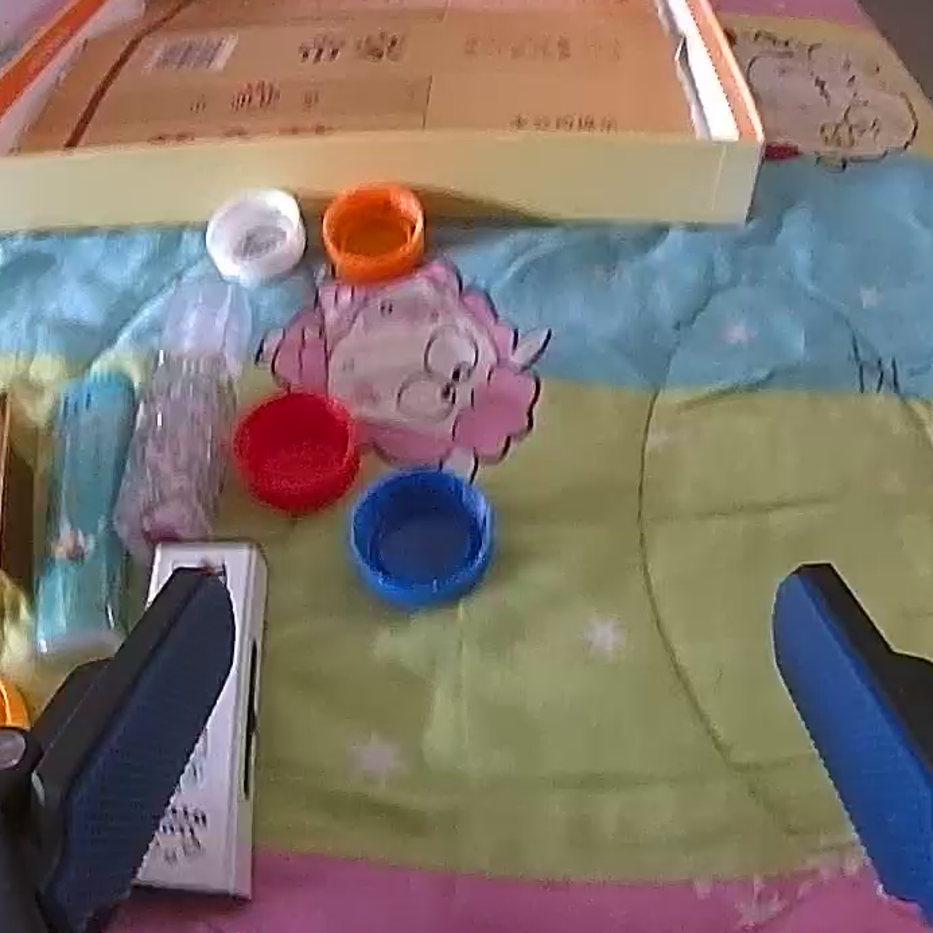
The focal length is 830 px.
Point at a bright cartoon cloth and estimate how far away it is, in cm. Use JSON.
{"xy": [567, 905], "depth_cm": 13.1}
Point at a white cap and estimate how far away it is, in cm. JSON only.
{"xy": [252, 236], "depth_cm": 25.5}
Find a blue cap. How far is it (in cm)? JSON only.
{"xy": [424, 528], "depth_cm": 18.5}
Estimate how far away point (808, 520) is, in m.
0.189
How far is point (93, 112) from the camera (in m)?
0.317
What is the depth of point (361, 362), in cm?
22.6
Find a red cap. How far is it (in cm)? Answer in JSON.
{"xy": [298, 448], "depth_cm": 20.3}
